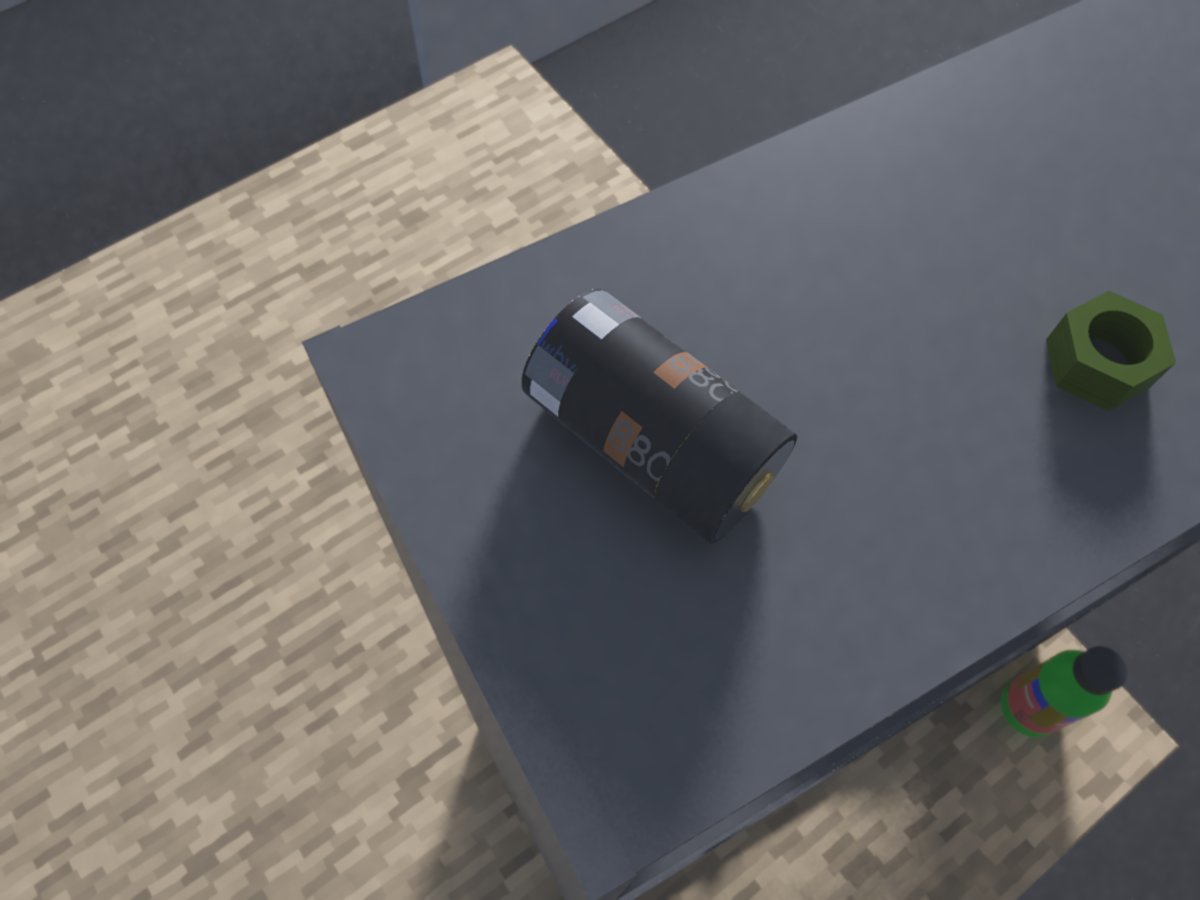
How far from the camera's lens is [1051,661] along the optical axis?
70.7cm

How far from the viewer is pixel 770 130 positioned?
6.665ft

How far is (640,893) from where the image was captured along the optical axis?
705 mm

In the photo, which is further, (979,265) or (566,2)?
(566,2)

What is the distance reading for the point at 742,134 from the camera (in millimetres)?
2025

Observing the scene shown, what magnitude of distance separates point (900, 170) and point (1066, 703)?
51.7cm

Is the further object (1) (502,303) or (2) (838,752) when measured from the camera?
(2) (838,752)

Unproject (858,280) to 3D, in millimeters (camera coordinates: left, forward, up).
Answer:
(-73, 288, 48)

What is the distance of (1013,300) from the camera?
0.286 meters

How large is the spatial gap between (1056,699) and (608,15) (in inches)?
71.69

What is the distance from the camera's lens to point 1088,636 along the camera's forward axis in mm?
1585

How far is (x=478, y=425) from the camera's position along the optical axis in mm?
265

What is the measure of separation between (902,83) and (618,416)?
0.166 metres

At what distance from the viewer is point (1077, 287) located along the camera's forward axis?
0.288 meters

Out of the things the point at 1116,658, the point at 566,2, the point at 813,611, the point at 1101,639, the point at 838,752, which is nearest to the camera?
the point at 813,611

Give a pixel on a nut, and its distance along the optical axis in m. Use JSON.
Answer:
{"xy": [1124, 334], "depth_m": 0.274}

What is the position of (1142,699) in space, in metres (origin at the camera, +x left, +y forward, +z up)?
(-0.826, 1.543, -0.380)

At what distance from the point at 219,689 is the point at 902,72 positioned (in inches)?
74.36
